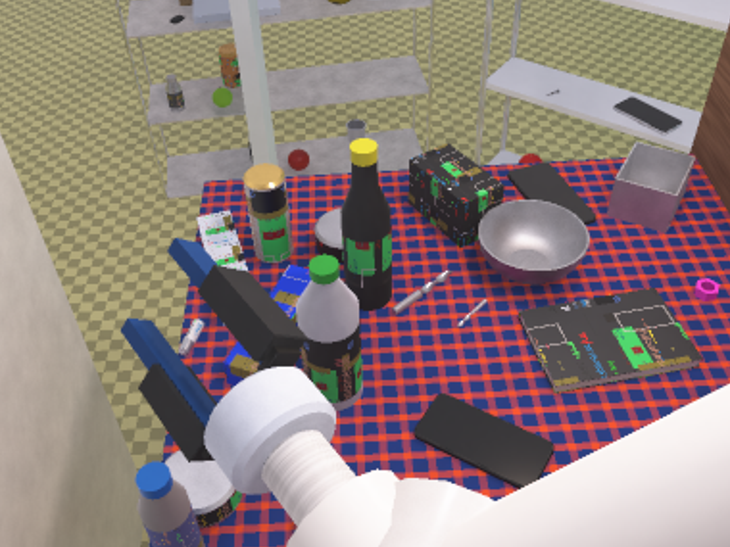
* **range delta the book near (608, 340) minus the bottle near (331, 334):** 14 cm
* **range to the surface at (536, 167):** 122 cm
* **the surface at (525, 238) camera depth:** 110 cm
* **depth order the can near (269, 212) vs the surface at (592, 152) - farther:** the surface at (592, 152)
